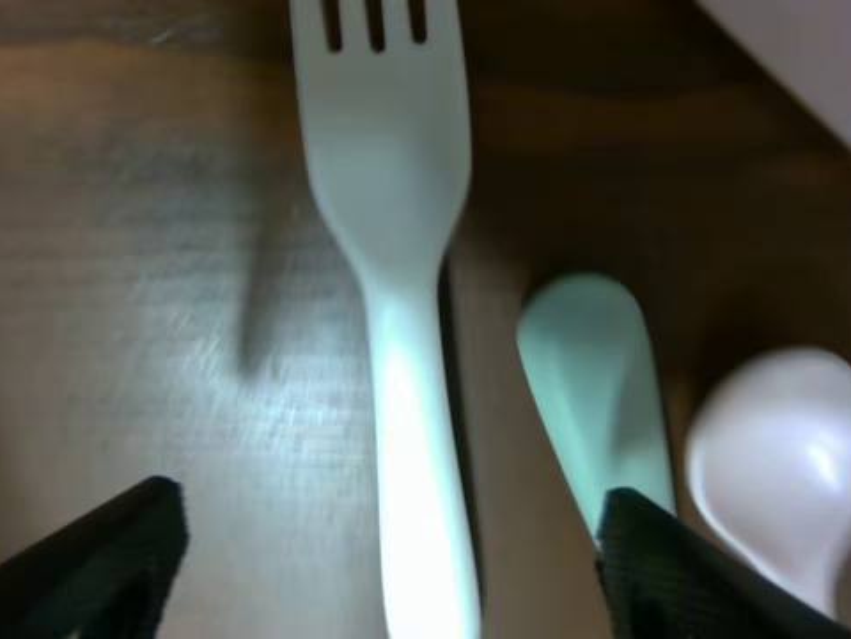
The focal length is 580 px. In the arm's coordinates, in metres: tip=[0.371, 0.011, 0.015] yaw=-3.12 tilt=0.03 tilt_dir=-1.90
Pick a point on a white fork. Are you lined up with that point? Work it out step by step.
White fork: at (383, 100)
Spot straight below the gripper: (387, 443)
Error right in the picture ≈ -0.001 m
Error up in the picture ≈ 0.065 m
Picture right, in the arm's axes = (cos(yaw), sin(yaw)) = (cos(-3.12), sin(-3.12)) = (-1.000, -0.022)
Picture up, in the arm's axes = (-sin(yaw), cos(yaw)) = (0.022, -1.000)
Move = error right × picture right + error up × picture up = -0.001 × (-1.000, -0.022) + 0.065 × (0.022, -1.000) = (0.002, -0.065) m
Goal = tip + move = (0.371, 0.011) + (0.002, -0.065) = (0.373, -0.054) m
Distance to move = √(0.002² + (-0.065)²) = 0.065 m
Lined up (within 0.02 m)? 0.065 ≥ 0.02, so no
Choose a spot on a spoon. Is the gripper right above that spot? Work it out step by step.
Spoon: at (786, 437)
Spot straight below the gripper: (387, 443)
Error right in the picture ≈ 0.079 m
Error up in the picture ≈ 0.003 m
Picture right, in the arm's axes = (cos(yaw), sin(yaw)) = (cos(-3.12), sin(-3.12)) = (-1.000, -0.022)
Picture up, in the arm's axes = (-sin(yaw), cos(yaw)) = (0.022, -1.000)
Move = error right × picture right + error up × picture up = 0.079 × (-1.000, -0.022) + 0.003 × (0.022, -1.000) = (-0.079, -0.005) m
Goal = tip + move = (0.371, 0.011) + (-0.079, -0.005) = (0.292, 0.006) m
Distance to move = √((-0.079)² + (-0.005)²) = 0.079 m
Lined up (within 0.02 m)? 0.079 ≥ 0.02, so no
